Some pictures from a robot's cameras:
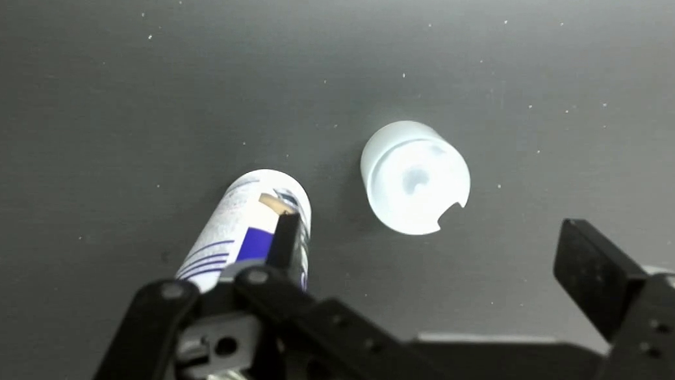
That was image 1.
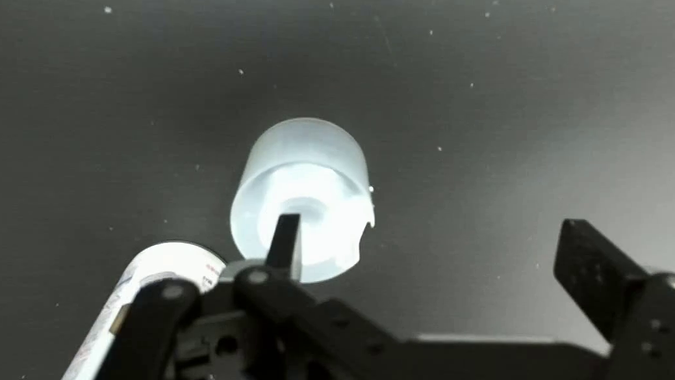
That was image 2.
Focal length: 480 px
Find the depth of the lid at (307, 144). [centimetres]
20.3
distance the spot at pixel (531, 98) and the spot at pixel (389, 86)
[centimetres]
6.9
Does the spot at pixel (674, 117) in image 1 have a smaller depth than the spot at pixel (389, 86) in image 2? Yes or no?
No.
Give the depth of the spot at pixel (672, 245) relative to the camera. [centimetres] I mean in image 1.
34.6
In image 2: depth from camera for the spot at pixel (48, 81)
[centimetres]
21.5
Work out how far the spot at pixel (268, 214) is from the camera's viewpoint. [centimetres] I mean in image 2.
19.3
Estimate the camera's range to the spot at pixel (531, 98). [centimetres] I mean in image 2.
22.5
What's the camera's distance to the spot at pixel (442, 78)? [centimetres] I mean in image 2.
21.9
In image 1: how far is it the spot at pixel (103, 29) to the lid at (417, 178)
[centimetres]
20.8
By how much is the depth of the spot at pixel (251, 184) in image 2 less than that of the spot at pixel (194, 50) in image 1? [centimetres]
10.2
